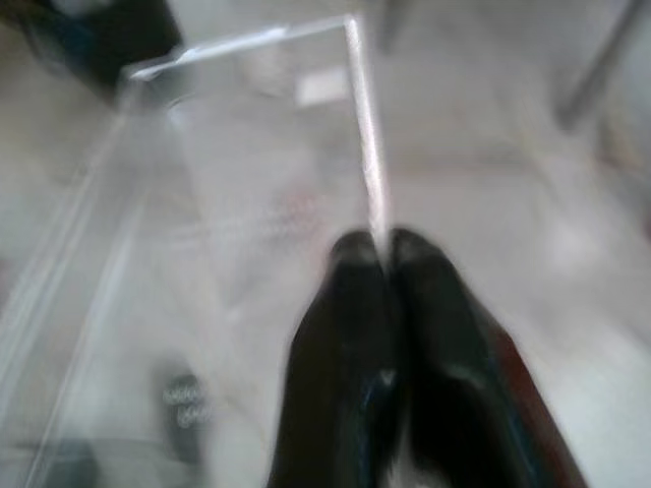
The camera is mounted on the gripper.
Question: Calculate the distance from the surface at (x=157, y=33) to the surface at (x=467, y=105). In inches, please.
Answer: 25.9

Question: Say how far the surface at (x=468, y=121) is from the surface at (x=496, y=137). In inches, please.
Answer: 2.6

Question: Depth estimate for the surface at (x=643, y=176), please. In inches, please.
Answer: 32.6

